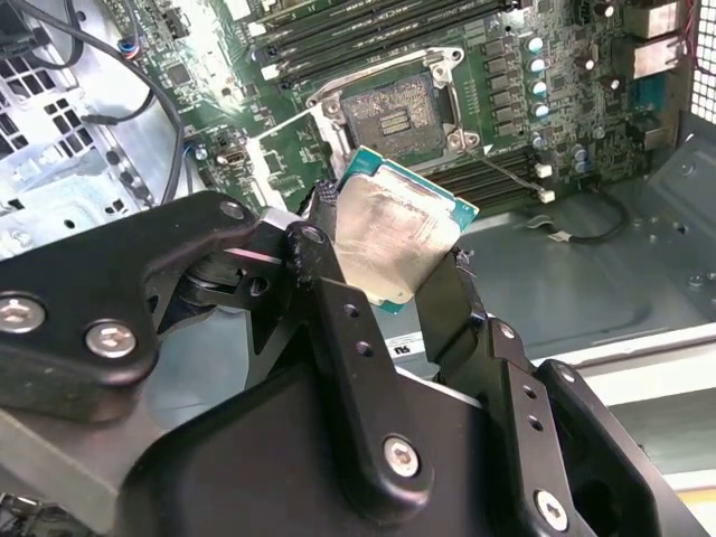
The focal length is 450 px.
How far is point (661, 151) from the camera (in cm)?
28.0
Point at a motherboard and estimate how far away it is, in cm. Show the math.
Pixel: (481, 94)
Endpoints: (178, 106), (672, 106)
Apparent span = 672 − 178 = 494 px
True span ≈ 30.9 cm
Depth = focal length × true span / apparent span = 450 × 30.9 / 494 = 28.1 cm
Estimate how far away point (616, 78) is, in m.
0.27
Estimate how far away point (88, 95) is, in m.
0.30
